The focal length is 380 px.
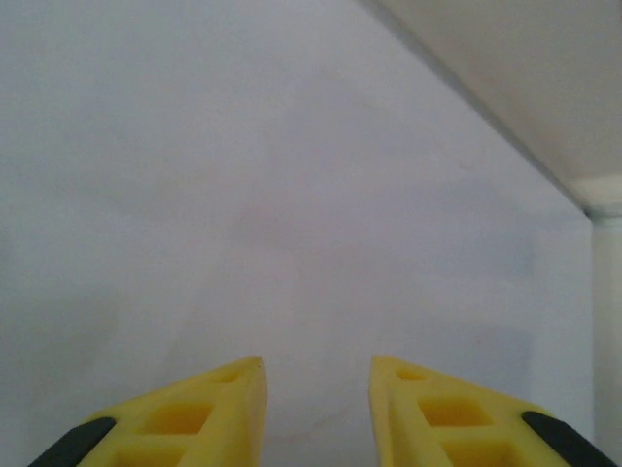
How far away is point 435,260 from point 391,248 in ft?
0.208

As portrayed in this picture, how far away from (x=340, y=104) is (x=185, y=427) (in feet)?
0.729

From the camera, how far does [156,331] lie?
165 millimetres

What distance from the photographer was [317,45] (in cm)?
24.2

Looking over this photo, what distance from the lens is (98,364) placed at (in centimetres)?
14.9

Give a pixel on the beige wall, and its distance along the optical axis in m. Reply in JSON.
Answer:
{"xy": [505, 67], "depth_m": 0.373}

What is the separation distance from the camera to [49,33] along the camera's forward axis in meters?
0.144

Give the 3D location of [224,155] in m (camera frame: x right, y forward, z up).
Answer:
(-0.044, 0.192, 0.039)

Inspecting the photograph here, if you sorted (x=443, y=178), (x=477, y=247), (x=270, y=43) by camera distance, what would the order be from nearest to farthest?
(x=270, y=43)
(x=443, y=178)
(x=477, y=247)

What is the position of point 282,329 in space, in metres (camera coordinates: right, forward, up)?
(-0.016, 0.211, -0.053)

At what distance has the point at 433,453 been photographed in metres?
0.054

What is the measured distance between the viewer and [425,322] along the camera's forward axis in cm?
30.8

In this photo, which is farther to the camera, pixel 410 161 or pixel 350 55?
pixel 410 161

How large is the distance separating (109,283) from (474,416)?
141mm

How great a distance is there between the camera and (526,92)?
408 mm

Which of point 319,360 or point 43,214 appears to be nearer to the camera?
point 43,214

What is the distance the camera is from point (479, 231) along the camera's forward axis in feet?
1.259

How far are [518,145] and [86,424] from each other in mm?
521
